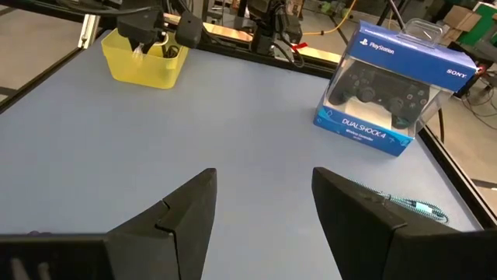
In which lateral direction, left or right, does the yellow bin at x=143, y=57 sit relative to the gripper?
Easy: left.
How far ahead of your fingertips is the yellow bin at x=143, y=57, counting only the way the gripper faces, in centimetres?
Something like 33.8 cm.
